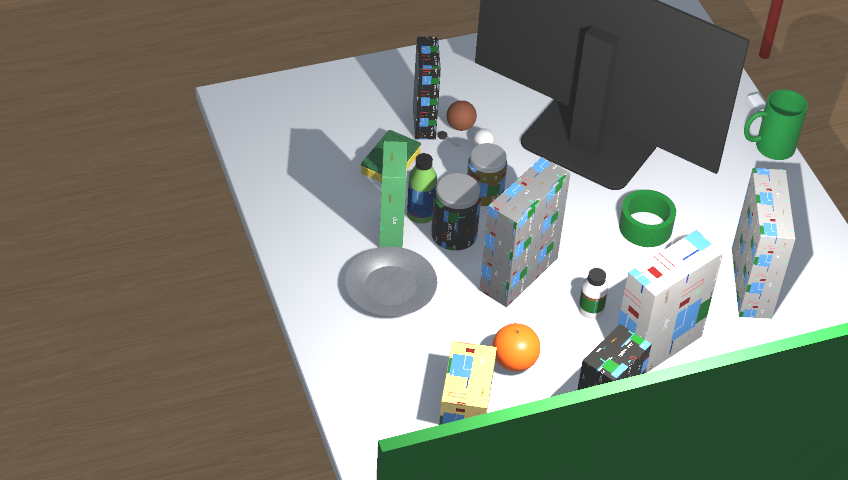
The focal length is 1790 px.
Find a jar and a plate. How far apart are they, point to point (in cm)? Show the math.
Jar: at (456, 212), depth ≈ 308.0 cm
Plate: at (391, 281), depth ≈ 309.8 cm
Gap in the image plane ≈ 16.3 cm
Depth gap = 309.8 - 308.0 = 1.8 cm
Distance = sqrt(gap in the image plane^2 + depth gap^2) = sqrt(16.3^2 + 1.8^2) = 16.4 cm
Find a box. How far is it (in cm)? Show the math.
Position in the image: (763, 243)
Edges: (745, 316), (781, 170)
Span in the image = sqrt((781 - 745)^2 + (316 - 170)^2) = 150 px
Actual span ≈ 25.9 cm
Distance = focal length * actual span / span in the image = 1790 * 25.9 / 150 = 309.1 cm
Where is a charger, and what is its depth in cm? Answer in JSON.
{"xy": [756, 103], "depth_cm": 341.8}
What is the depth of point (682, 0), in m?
3.647
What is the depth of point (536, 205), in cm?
294.7
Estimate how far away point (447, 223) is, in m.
3.104
